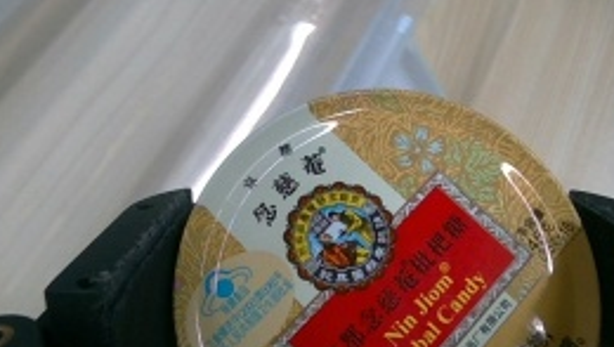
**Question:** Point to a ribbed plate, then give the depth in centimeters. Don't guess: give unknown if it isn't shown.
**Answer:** unknown

**Question:** Can the camera see the round tin right now? (yes/no)
**Answer:** Yes

